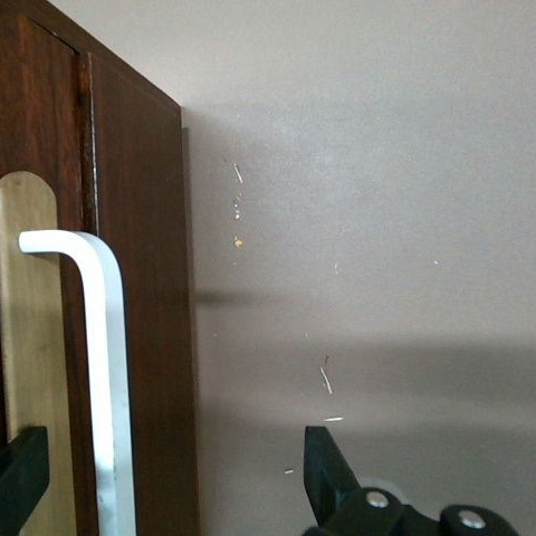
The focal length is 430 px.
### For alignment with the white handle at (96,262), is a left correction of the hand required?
Yes.

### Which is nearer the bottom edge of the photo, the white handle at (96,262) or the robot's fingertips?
The robot's fingertips.

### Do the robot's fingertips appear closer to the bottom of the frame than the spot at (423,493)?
No.

